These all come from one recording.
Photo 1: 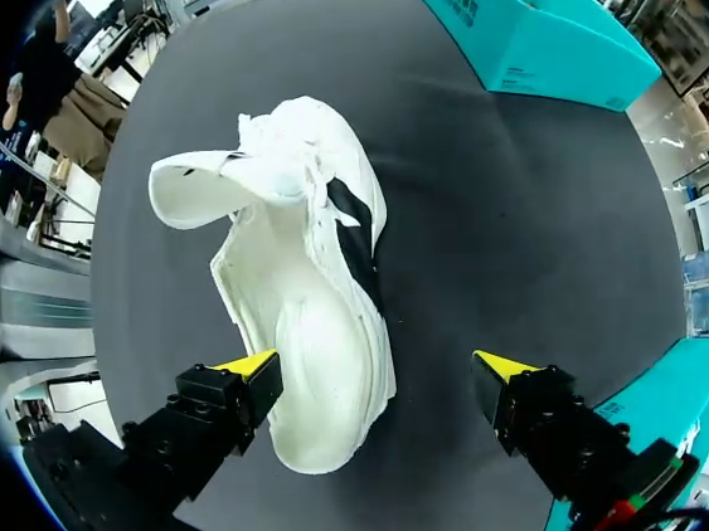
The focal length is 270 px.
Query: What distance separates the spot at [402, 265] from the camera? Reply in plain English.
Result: Maybe 22.5 centimetres.
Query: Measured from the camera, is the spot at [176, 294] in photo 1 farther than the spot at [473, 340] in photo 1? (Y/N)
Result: Y.
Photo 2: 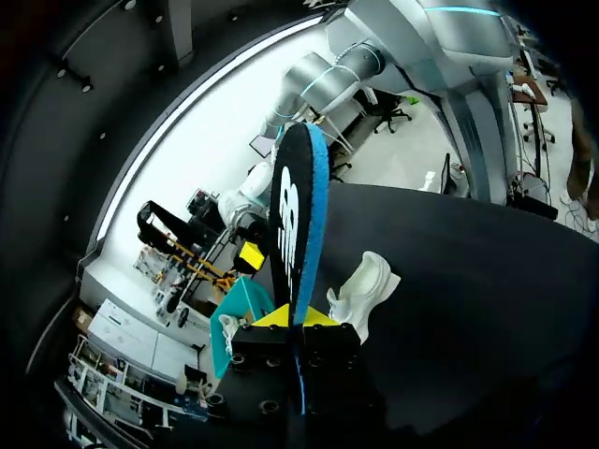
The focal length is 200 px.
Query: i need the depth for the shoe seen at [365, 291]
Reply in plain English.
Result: It's roughly 44.2 centimetres from the lens.
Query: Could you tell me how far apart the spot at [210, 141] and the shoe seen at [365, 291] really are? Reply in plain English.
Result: Just about 316.6 centimetres.
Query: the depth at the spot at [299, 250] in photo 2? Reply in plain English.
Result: 8.6 centimetres.
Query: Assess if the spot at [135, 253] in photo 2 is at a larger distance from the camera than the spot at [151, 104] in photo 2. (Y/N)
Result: Y.
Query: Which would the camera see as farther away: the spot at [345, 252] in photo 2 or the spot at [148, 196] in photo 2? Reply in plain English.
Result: the spot at [148, 196] in photo 2
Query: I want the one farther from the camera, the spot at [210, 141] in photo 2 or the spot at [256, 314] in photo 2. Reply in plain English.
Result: My answer is the spot at [210, 141] in photo 2.
